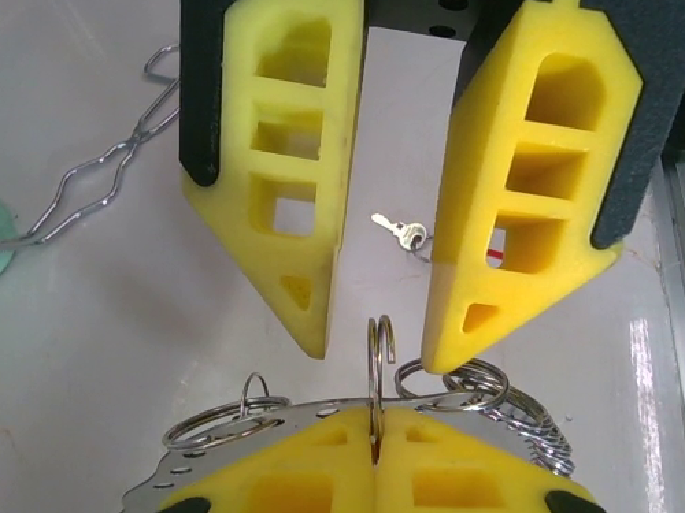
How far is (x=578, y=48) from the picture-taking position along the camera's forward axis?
72 millimetres

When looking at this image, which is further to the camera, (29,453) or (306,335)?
(29,453)

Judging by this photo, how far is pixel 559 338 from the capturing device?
28.0 centimetres

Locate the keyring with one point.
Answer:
(215, 441)

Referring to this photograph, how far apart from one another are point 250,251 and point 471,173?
0.122ft

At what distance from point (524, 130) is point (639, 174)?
0.063ft

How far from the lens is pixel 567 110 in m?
0.08

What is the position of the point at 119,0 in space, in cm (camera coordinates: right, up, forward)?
(-21.3, 24.6, 51.5)

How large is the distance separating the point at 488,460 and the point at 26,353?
32.6 cm

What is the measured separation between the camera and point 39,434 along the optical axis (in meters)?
0.30

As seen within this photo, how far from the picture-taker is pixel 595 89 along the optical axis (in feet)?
0.25

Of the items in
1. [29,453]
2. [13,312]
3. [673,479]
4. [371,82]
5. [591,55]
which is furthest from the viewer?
[371,82]

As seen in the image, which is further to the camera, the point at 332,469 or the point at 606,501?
the point at 606,501

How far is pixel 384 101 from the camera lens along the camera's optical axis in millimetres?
391

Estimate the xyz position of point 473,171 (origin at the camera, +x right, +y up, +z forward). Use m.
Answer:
(0.021, 0.013, 0.084)

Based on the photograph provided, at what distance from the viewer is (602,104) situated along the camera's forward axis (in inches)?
2.96

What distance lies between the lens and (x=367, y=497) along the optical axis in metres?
0.07

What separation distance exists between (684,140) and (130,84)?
1.354ft
